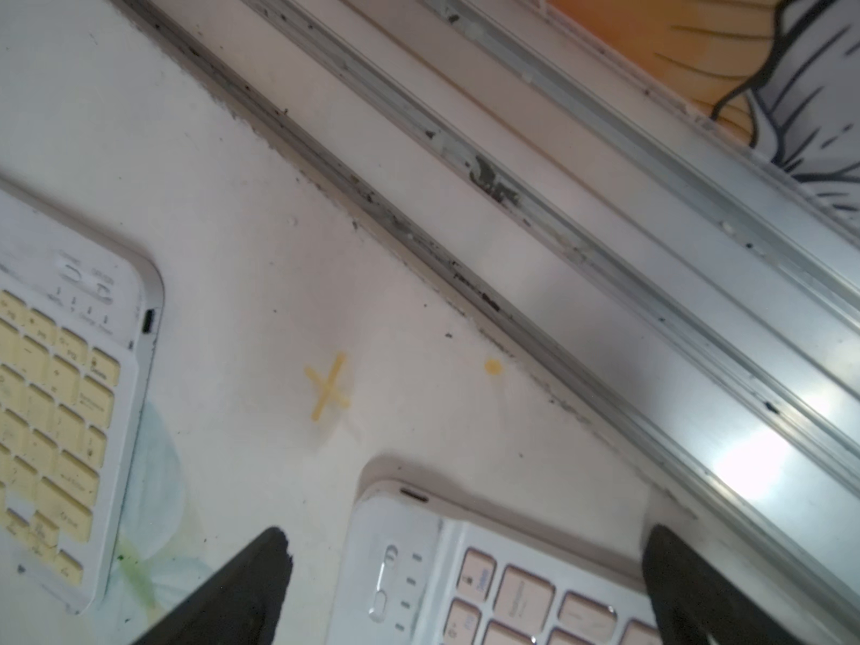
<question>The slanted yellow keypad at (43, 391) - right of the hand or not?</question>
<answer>Nope.</answer>
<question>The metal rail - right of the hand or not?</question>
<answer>Yep.</answer>
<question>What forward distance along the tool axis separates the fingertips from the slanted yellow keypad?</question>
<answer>The along-axis distance from the fingertips to the slanted yellow keypad works out to 63 millimetres.</answer>
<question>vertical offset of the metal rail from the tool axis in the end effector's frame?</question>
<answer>According to the wrist camera, the metal rail sits relative to the claw's center line at 55 millimetres up.</answer>
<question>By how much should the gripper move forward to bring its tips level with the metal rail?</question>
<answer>For the fingertips to be even with the metal rail, the arm must advance 39 millimetres.</answer>
